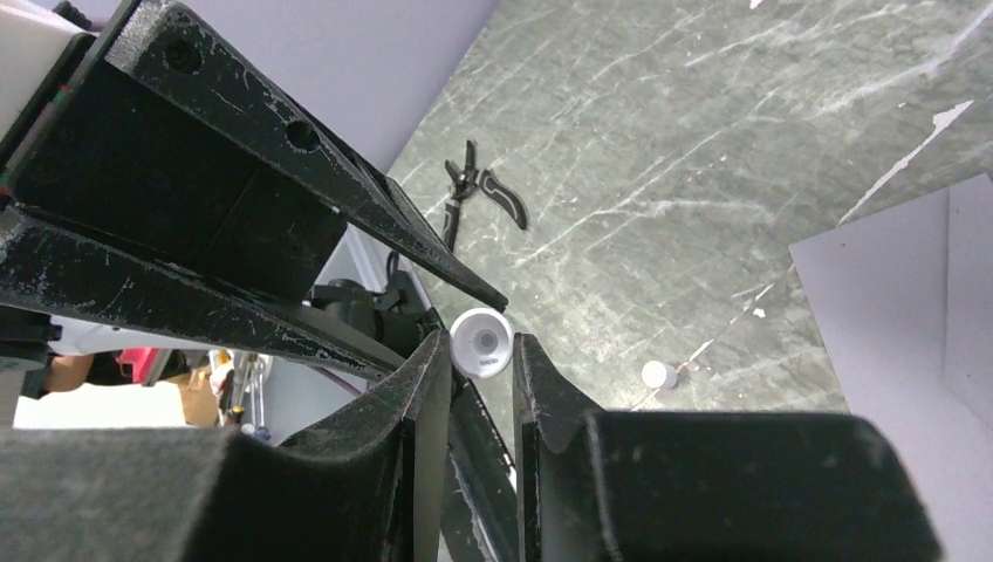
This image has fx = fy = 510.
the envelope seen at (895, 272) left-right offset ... 25 cm to the right
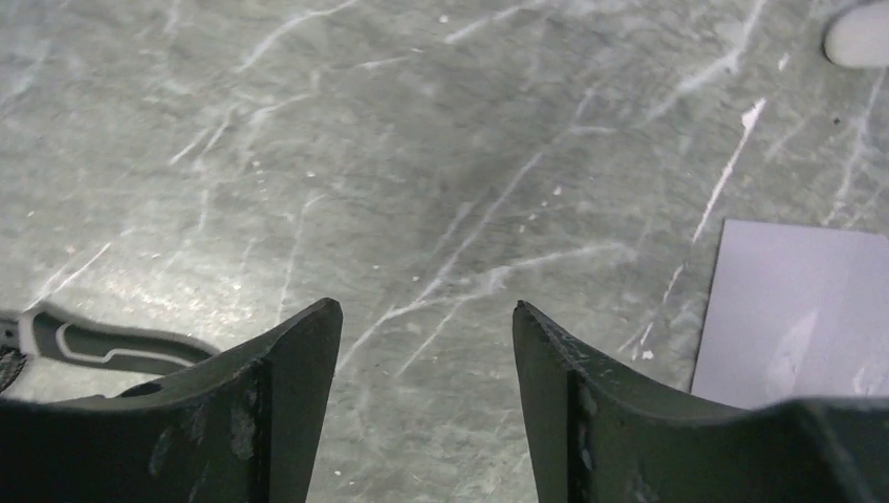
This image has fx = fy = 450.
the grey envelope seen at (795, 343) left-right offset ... 26 cm to the right
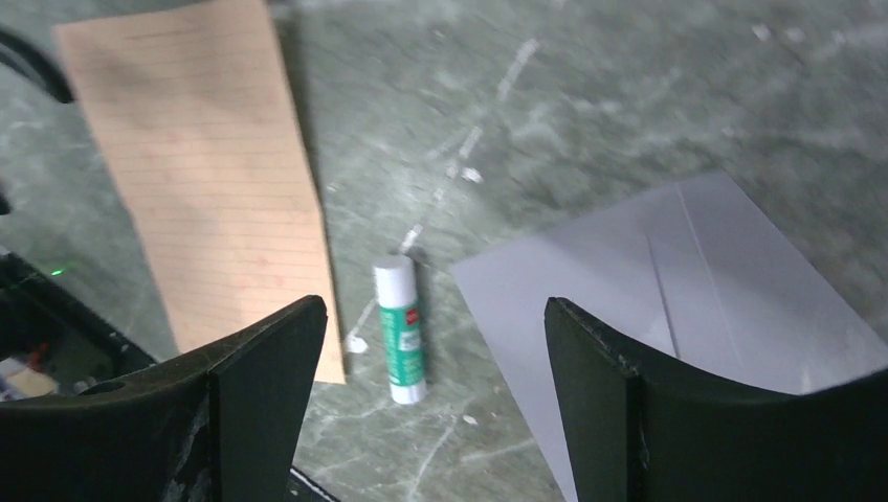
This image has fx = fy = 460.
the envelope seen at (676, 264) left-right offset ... 10 cm to the right
